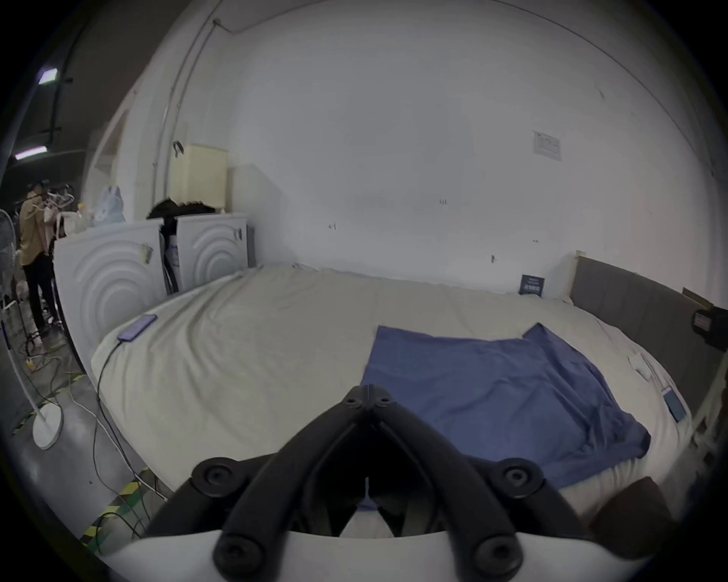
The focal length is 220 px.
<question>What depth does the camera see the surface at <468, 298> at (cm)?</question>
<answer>~92.0 cm.</answer>
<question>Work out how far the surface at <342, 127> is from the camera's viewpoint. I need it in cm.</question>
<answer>~107.5 cm.</answer>
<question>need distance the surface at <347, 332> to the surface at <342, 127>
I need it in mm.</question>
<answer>~1228 mm.</answer>
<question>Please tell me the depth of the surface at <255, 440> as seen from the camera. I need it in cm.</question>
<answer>~24.1 cm.</answer>
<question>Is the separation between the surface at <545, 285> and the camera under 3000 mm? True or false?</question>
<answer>True.</answer>
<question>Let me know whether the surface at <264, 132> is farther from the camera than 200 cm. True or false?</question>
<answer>False.</answer>
